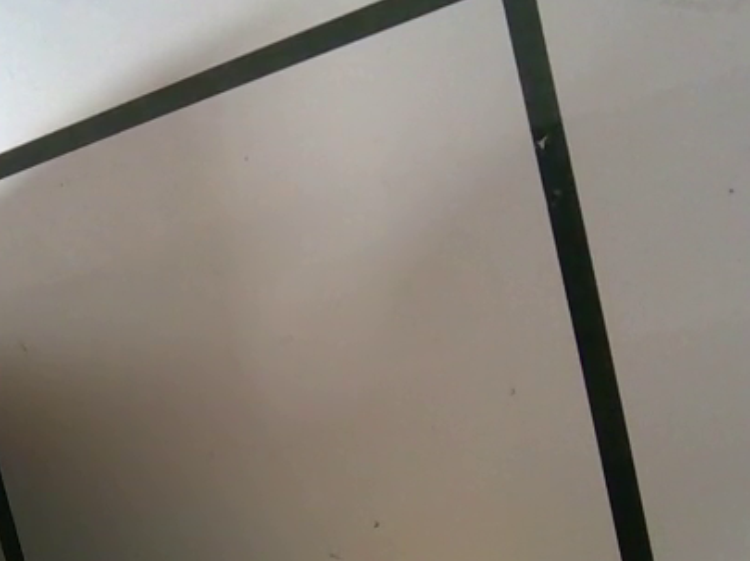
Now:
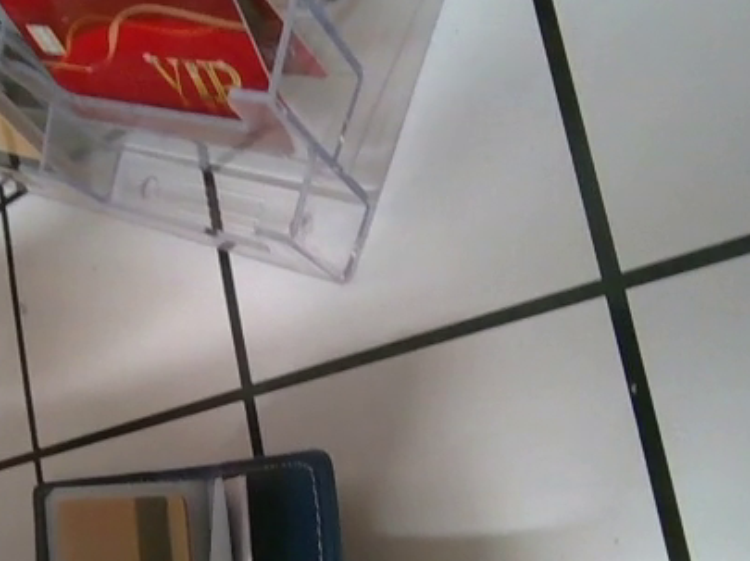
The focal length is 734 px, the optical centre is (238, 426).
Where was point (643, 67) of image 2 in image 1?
out of view
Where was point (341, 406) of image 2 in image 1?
[76, 209]
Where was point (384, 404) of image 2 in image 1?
[146, 200]
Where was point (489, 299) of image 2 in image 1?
[311, 5]
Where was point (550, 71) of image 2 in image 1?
out of view
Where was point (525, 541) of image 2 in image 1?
[377, 402]
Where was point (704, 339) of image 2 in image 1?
[654, 50]
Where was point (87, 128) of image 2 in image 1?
out of view
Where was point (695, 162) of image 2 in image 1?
out of view
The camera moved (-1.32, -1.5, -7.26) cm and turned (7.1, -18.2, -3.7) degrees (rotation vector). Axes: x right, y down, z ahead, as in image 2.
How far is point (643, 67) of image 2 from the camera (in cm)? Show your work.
Match in image 1: out of view, so can't triangulate
Depth ≈ 15.4 cm
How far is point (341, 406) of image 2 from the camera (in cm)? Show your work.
Match in image 1: (76, 209)
Lens distortion: small
With the camera's turn undone = (76, 209) rotated by (-7.1, 18.2, 3.7) degrees = (324, 306)
Shift in y = 306 - 406 = -100 px
Pixels from centre = 306 - 426 = -120 px
Depth = (focal length × move down - pixels from centre × move ahead) / shift = (734 × (-1.5) - (-120) × (-7.26)) / (-100) = (-1101 - 871.2) / (-100) = -1972.2 / (-100) = 19.7 cm
